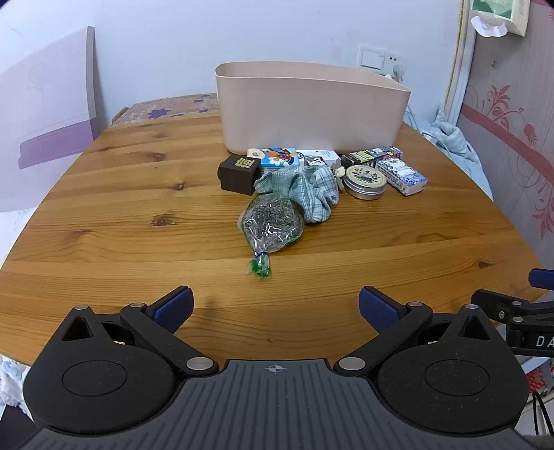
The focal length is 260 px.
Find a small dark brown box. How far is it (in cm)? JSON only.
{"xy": [237, 172], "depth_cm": 27.5}
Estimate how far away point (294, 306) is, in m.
0.189
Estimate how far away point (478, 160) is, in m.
0.602
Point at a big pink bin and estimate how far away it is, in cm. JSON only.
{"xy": [272, 104], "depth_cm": 29.3}
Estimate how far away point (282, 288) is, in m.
0.202
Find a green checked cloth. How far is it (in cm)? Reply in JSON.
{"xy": [310, 186], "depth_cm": 24.3}
